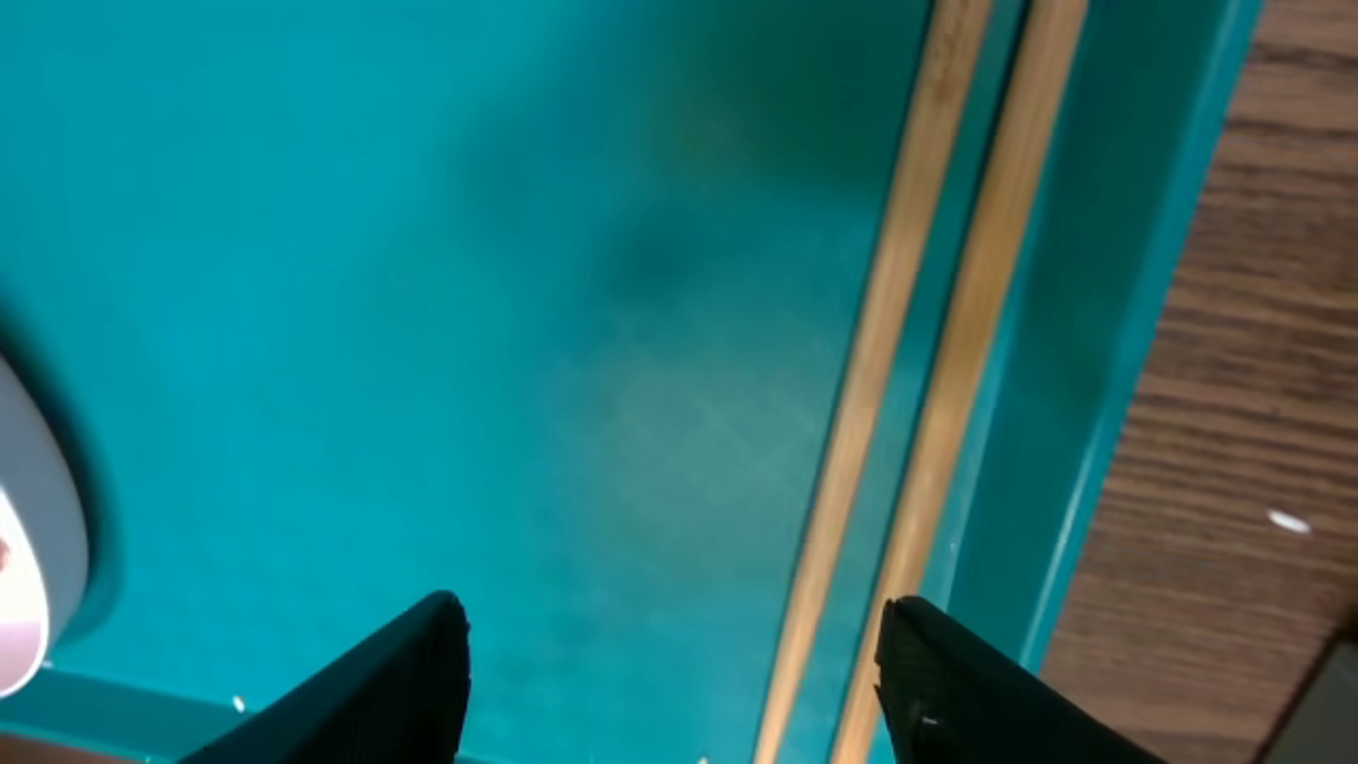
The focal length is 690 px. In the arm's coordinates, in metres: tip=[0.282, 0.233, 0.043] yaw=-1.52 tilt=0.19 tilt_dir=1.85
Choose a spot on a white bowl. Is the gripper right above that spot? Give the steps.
White bowl: pixel (45, 548)
Going straight down, the gripper lands at: (718, 446)
Offset right in the picture ≈ -0.162 m
Offset up in the picture ≈ -0.039 m
Picture right, in the arm's axes = (cos(yaw), sin(yaw)) = (cos(-1.52), sin(-1.52)) = (0.051, -0.999)
Picture up, in the arm's axes = (-sin(yaw), cos(yaw)) = (0.999, 0.051)
Move = offset right × picture right + offset up × picture up = -0.162 × (0.051, -0.999) + (-0.039) × (0.999, 0.051) = (-0.047, 0.160) m
Target = tip + move = (0.282, 0.233) + (-0.047, 0.160) = (0.235, 0.393) m
Distance to move = √((-0.047)² + 0.160²) = 0.167 m
Lined up (within 0.02 m)? 0.167 ≥ 0.02, so no
